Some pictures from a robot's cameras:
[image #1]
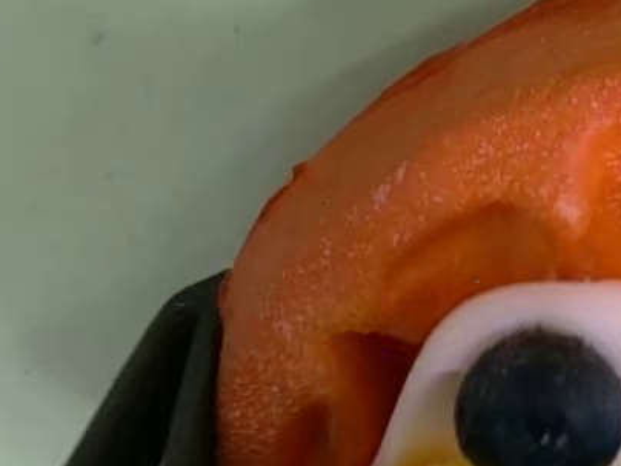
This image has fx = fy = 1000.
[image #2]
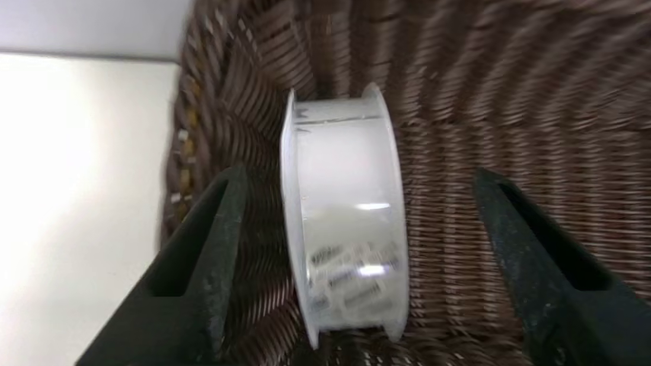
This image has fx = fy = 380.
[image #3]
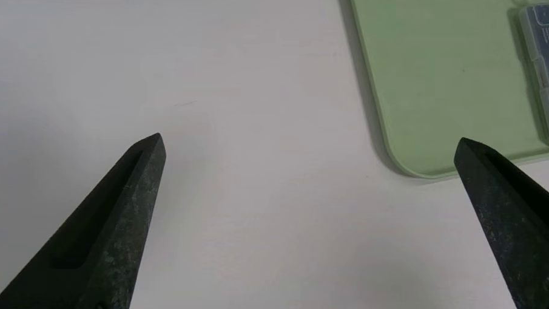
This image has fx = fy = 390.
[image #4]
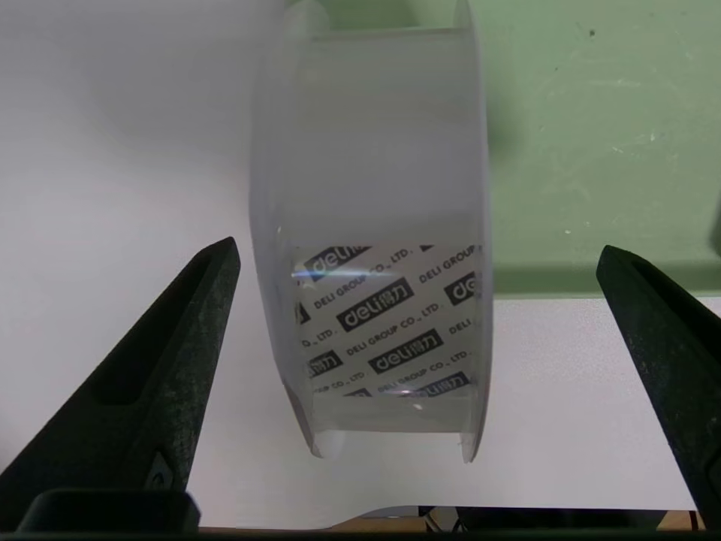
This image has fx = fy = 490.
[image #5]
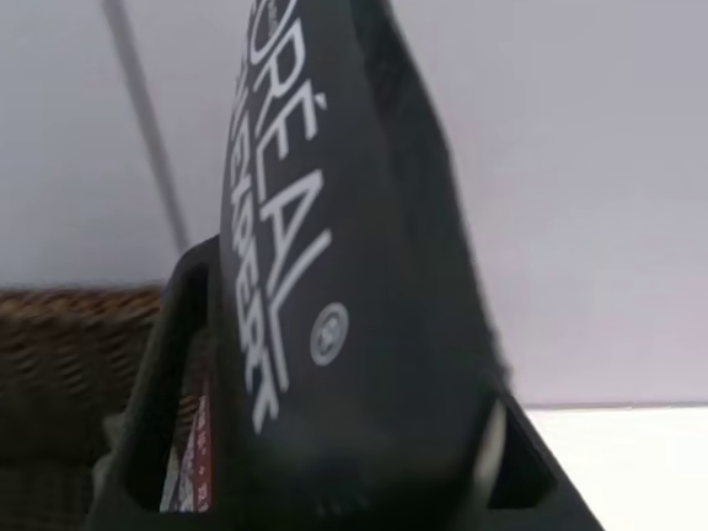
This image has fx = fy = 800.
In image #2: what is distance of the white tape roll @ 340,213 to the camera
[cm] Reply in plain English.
That's 12.6 cm.
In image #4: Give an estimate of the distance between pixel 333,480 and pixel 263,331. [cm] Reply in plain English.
Estimated: 9.8 cm.
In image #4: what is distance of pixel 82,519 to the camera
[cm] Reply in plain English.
It's 5.8 cm away.
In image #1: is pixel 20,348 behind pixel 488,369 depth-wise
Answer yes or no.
yes
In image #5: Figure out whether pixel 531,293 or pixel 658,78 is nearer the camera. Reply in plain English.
The nearer one is pixel 658,78.
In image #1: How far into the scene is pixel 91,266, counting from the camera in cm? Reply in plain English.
I'd estimate 13.6 cm.
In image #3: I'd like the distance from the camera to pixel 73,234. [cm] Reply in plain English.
I'd say 8.3 cm.
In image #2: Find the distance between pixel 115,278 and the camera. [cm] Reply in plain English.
The camera is 24.0 cm from pixel 115,278.
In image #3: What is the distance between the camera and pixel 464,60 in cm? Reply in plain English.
Estimated at 33.6 cm.
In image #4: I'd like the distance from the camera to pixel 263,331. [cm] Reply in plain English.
Maybe 21.0 cm.
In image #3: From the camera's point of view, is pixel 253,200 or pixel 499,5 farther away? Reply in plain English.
I think pixel 499,5.
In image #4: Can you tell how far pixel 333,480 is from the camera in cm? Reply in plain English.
The camera is 25.4 cm from pixel 333,480.
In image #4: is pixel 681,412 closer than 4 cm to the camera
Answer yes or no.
no
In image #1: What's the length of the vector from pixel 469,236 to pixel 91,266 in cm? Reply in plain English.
Looks like 6.3 cm.
